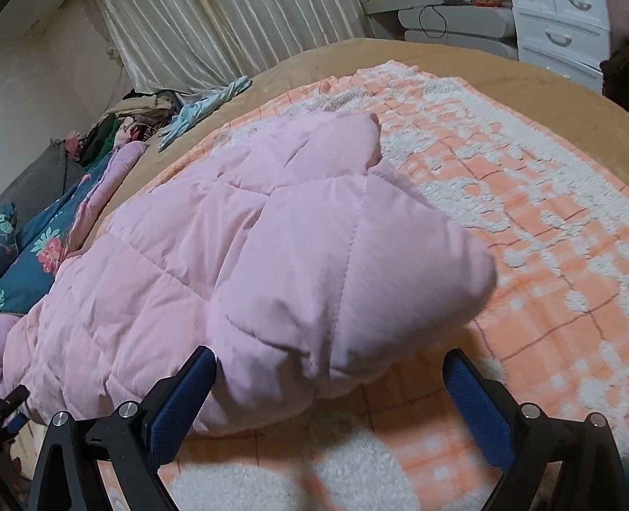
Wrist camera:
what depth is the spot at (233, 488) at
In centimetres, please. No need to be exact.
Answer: 14
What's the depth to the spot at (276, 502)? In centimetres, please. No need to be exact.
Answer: 12
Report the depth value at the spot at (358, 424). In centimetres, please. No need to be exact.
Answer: 14
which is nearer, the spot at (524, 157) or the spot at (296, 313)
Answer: spot at (296, 313)
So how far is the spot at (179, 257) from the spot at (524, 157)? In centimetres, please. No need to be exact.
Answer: 32
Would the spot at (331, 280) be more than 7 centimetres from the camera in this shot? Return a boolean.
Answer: true
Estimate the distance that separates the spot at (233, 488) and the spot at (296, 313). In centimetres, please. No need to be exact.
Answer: 15
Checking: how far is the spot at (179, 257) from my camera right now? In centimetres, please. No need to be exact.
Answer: 17
